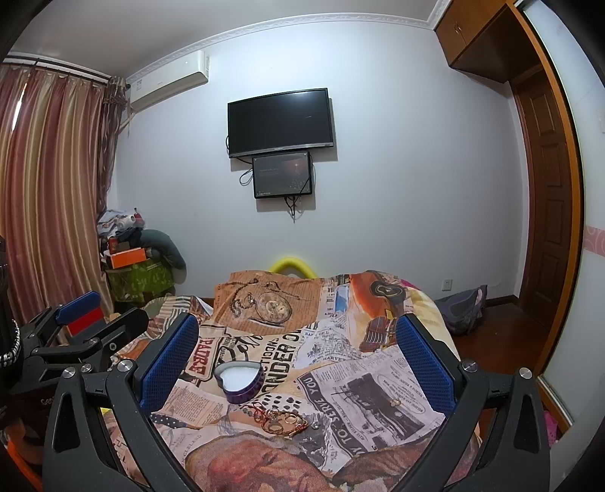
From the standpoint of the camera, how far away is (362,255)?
1.597 metres

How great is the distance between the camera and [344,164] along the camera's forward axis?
1.480 meters

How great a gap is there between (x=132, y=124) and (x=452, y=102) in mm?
2863

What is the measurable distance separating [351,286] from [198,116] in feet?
5.606

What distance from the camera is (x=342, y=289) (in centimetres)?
93.6

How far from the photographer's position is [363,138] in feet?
4.657

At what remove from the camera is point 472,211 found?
4.536 ft

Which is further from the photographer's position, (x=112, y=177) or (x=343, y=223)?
(x=112, y=177)

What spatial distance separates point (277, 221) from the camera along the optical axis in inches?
64.46

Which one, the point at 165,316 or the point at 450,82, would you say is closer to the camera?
the point at 165,316

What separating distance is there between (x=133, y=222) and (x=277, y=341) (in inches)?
64.47

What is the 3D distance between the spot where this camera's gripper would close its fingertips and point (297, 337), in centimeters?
47.3

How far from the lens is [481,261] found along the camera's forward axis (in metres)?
1.444

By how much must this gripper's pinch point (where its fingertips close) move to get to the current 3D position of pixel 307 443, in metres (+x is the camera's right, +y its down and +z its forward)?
(0.016, 0.223, 0.104)

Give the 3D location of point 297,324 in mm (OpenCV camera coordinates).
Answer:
(9, 248, 756)

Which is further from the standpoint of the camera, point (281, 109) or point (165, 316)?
point (281, 109)

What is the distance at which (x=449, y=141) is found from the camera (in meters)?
1.307

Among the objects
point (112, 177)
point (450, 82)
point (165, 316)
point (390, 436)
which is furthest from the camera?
point (112, 177)

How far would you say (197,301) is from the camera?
1144mm

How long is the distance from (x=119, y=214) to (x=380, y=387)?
2.241 meters

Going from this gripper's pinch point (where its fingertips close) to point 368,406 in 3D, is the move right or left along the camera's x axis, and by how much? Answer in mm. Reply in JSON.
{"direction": "right", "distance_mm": 120}

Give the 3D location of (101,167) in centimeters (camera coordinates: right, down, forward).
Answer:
(-181.5, -77.7, 152.6)

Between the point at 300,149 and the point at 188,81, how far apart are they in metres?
1.184

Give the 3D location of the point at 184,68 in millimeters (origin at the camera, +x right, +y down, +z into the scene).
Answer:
(-908, -1496, 1329)

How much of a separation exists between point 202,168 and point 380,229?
4.581ft

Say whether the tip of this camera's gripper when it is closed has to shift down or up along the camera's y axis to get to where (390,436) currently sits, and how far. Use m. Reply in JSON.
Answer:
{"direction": "down", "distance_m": 0.231}

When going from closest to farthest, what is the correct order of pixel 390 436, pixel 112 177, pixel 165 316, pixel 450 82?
pixel 390 436 → pixel 165 316 → pixel 450 82 → pixel 112 177
